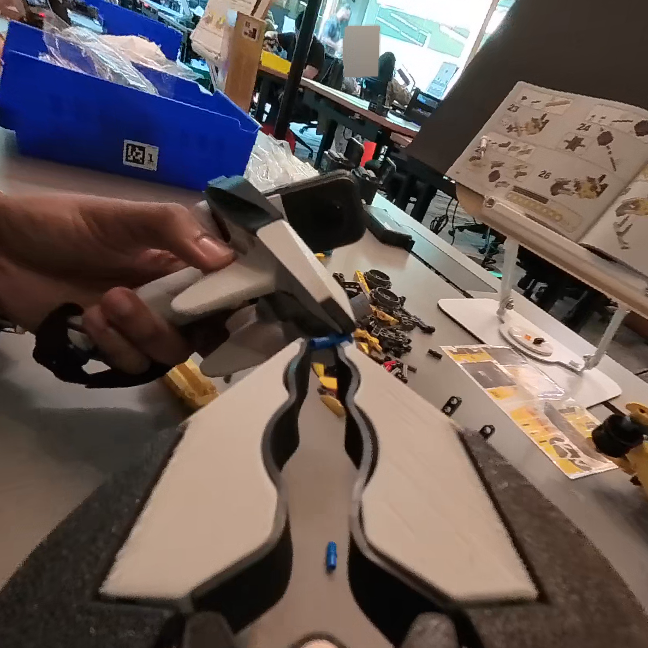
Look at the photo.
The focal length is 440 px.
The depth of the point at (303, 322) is 7.3 inches.
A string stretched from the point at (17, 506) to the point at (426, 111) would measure 147.9 inches.
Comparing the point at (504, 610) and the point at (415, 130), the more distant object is the point at (415, 130).
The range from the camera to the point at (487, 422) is 15.3 inches.
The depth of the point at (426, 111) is 136.8 inches.
